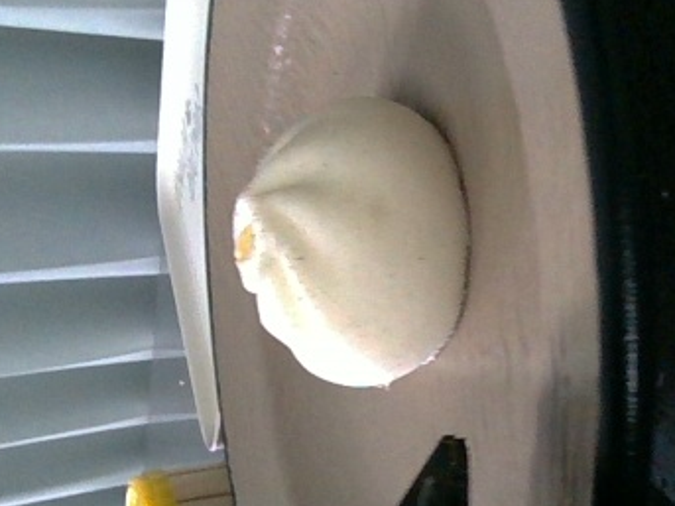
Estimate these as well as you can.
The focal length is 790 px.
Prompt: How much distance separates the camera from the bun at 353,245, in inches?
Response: about 5.4 inches

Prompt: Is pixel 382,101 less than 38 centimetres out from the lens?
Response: yep

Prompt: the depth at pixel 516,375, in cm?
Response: about 13.6 centimetres

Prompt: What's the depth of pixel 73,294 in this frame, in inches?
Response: about 33.0 inches

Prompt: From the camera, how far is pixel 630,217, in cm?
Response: about 6.2 centimetres

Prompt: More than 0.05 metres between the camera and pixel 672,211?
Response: yep

